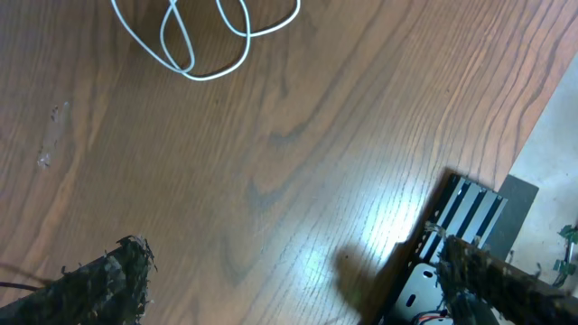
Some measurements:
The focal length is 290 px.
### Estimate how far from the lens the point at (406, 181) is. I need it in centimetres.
I'd say 33.4 cm.

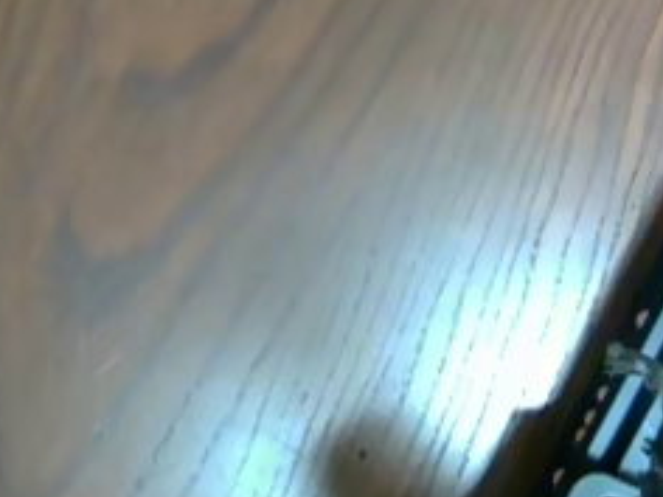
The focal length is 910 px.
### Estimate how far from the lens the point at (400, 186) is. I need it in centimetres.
I'd say 34.7 cm.

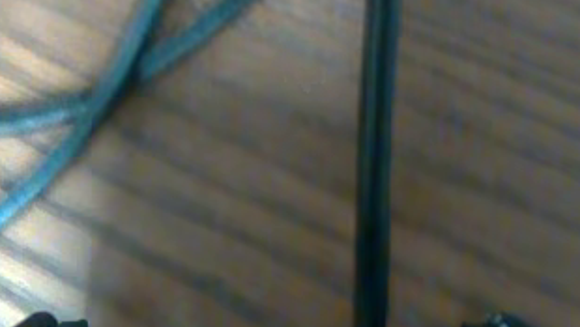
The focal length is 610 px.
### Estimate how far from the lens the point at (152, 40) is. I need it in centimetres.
I'd say 10.8 cm.

